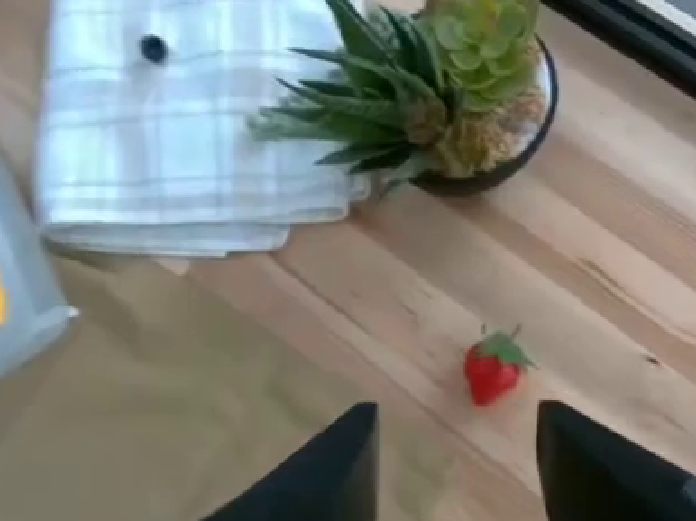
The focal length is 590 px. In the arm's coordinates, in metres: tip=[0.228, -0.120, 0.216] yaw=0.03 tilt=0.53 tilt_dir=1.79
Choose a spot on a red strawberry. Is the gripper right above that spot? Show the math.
Red strawberry: at (493, 372)
Where the gripper would land: (472, 423)
Error right in the image ~ 0.012 m
Error up in the image ~ 0.028 m
Image right, in the arm's axes = (cos(yaw), sin(yaw)) = (cos(0.03), sin(0.03)) = (1.000, 0.030)
Image up, in the arm's axes = (-sin(yaw), cos(yaw)) = (-0.030, 1.000)
Move = error right * image right + error up * image up = 0.012 * (1.000, 0.030) + 0.028 * (-0.030, 1.000) = (0.011, 0.028) m
Goal = tip + move = (0.228, -0.120) + (0.011, 0.028) = (0.239, -0.092) m
Length of the move = sqrt(0.011**2 + 0.028**2) = 0.030 m
Lined up (within 0.02 m)? 0.030 >= 0.02, so no
